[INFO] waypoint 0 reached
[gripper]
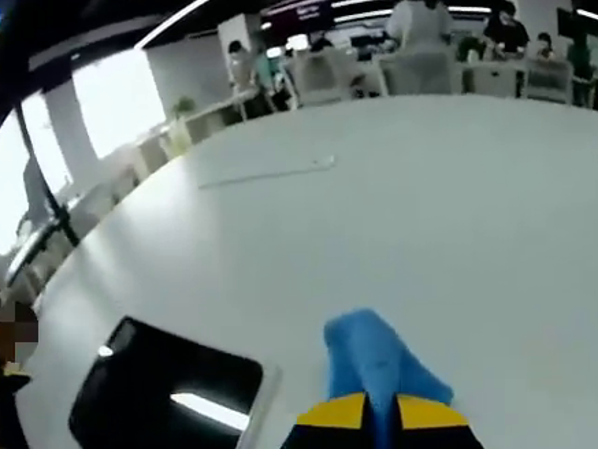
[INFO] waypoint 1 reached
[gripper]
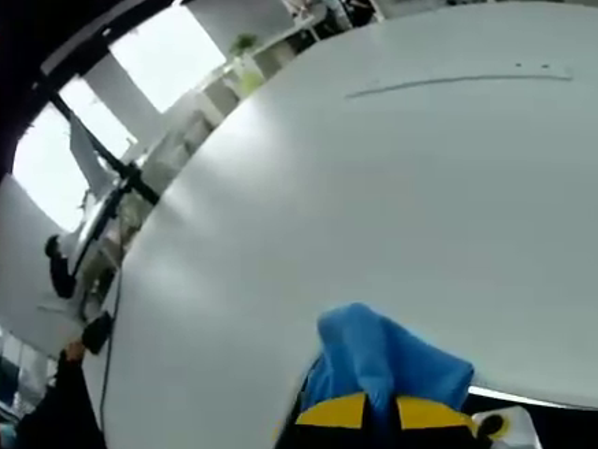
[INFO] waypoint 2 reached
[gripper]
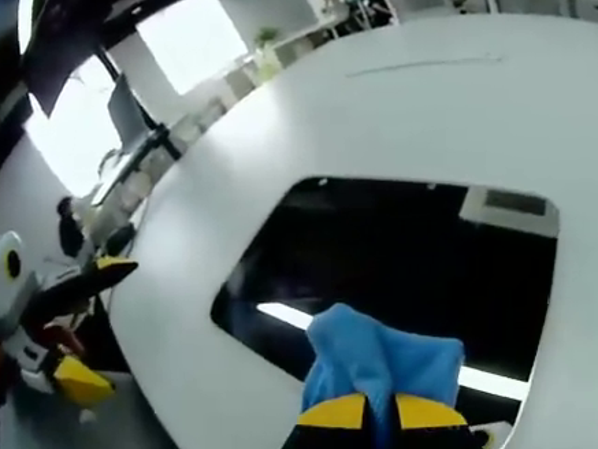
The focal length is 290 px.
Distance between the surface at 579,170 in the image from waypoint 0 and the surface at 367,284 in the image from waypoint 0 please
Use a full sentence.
Taking depth into account, the surface at 579,170 in the image from waypoint 0 and the surface at 367,284 in the image from waypoint 0 are 38.4 cm apart.
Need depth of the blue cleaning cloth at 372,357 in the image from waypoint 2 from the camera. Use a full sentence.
Looking through the camera, the blue cleaning cloth at 372,357 in the image from waypoint 2 is about 10.5 cm away.
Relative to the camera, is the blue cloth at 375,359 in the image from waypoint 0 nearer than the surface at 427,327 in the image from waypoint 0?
Yes.
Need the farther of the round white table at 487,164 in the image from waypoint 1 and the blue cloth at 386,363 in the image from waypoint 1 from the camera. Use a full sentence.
From the camera's viewpoint, the farther of the round white table at 487,164 in the image from waypoint 1 and the blue cloth at 386,363 in the image from waypoint 1 is the round white table.
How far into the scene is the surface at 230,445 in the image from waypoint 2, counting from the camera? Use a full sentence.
Looking through the camera, the surface at 230,445 in the image from waypoint 2 is about 14.0 cm away.
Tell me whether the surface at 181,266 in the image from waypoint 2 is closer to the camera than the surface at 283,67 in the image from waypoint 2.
Yes.
